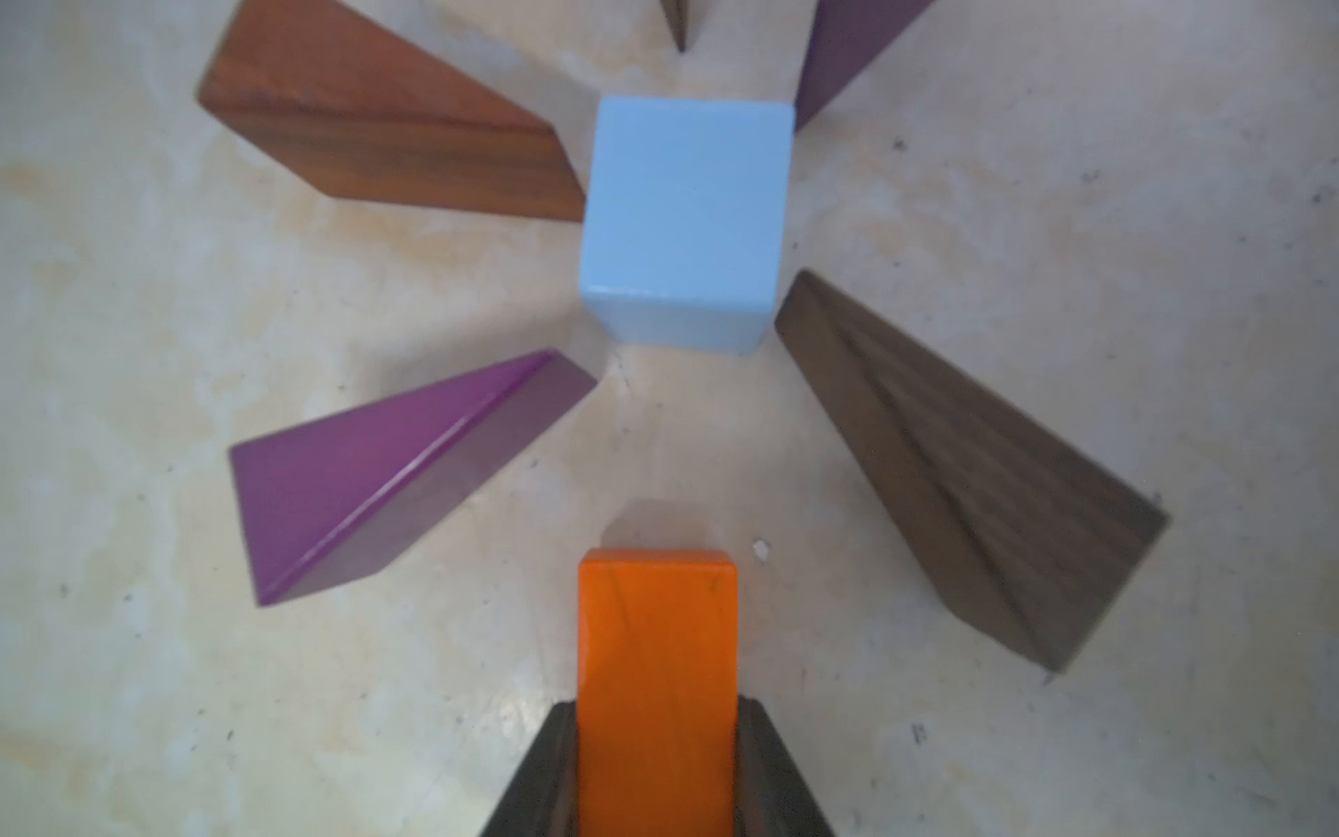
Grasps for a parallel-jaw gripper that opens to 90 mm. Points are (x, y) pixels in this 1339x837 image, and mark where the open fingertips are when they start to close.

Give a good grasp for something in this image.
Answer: [[387, 351], [507, 526]]

